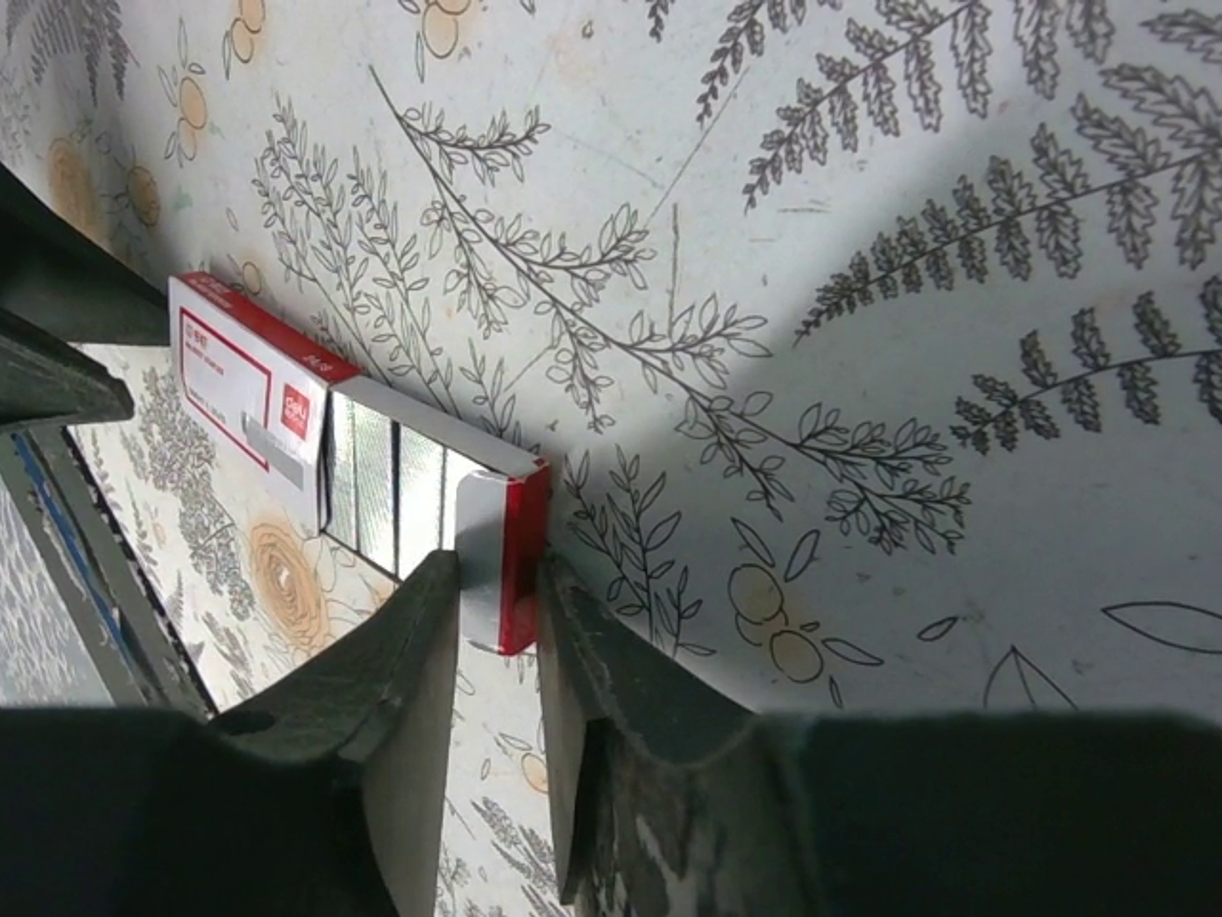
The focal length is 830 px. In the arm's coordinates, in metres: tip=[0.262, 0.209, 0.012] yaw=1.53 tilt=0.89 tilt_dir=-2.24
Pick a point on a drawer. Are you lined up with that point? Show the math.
Drawer: pixel (506, 545)
Going straight down, the gripper lands at: (497, 569)
Gap right in the image ≈ 0.003 m
Gap up in the image ≈ 0.006 m
Image right, in the arm's axes = (cos(yaw), sin(yaw)) = (cos(1.53), sin(1.53)) = (0.041, 0.999)
Image up, in the arm's axes = (-sin(yaw), cos(yaw)) = (-0.999, 0.041)
Move = gap right × image right + gap up × image up = 0.003 × (0.041, 0.999) + 0.006 × (-0.999, 0.041) = (-0.006, 0.003) m
Goal = tip + move = (0.262, 0.209) + (-0.006, 0.003) = (0.256, 0.212) m
Distance to move = √((-0.006)² + 0.003²) = 0.007 m
Lined up (within 0.02 m)? 0.007 < 0.02, so yes
